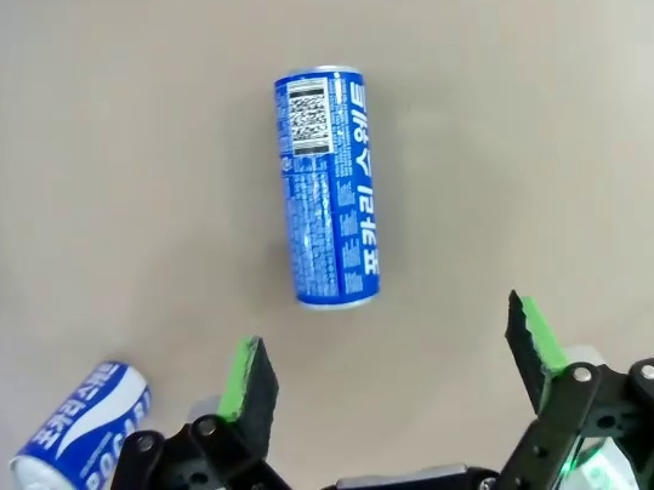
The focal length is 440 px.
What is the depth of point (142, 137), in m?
0.27
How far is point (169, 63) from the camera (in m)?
0.26
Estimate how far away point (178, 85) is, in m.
0.27
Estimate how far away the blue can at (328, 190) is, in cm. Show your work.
Actual size ≈ 13.5 cm
Edges: (317, 67), (339, 307)
Apparent size = √((339 - 317)² + (307 - 67)²) = 241 px
Depth = focal length × actual size / apparent size = 440 × 13.5 / 241 = 24.6 cm
